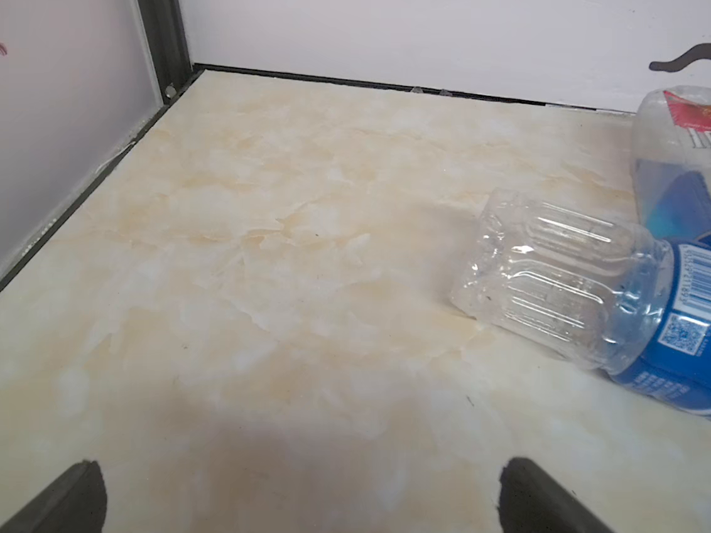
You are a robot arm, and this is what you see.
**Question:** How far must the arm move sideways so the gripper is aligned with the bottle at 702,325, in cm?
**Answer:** 15.3 centimeters to the right

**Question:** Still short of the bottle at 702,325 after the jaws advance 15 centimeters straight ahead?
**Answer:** No

